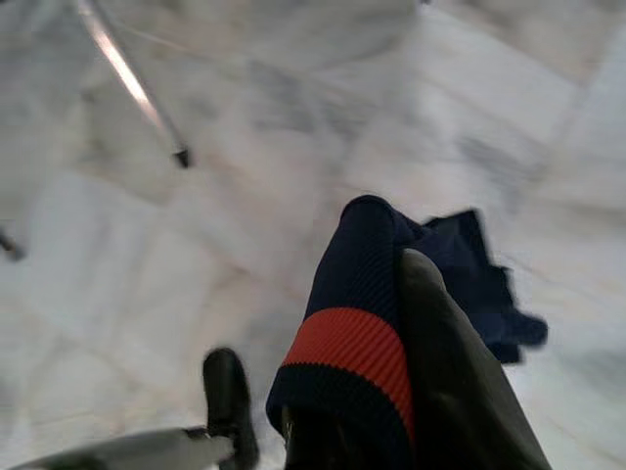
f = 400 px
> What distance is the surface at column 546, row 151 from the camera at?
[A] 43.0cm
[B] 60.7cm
B
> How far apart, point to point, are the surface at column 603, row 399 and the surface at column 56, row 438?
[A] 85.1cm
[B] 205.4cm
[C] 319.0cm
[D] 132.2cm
A
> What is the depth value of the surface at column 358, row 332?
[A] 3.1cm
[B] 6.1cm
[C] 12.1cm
B
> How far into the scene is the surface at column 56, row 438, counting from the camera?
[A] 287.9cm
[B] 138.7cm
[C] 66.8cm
C
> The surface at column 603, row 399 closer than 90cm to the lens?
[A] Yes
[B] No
A
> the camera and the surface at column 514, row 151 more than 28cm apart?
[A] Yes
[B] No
A
